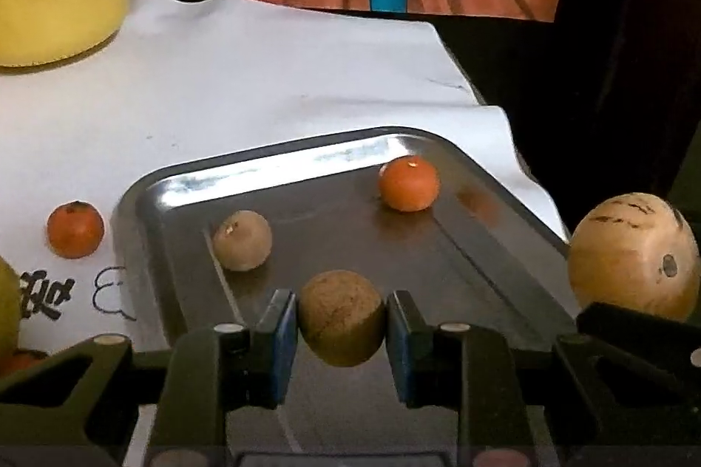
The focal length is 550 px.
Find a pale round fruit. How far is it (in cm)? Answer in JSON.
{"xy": [242, 240], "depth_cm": 24.9}
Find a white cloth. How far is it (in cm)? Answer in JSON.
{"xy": [262, 74], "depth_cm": 44.6}
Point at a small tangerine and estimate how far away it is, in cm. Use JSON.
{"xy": [75, 229], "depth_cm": 24.8}
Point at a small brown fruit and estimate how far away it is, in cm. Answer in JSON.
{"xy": [340, 318], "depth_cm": 14.1}
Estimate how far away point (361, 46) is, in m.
0.512
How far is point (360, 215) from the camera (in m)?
0.301
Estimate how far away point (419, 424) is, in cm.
19.7
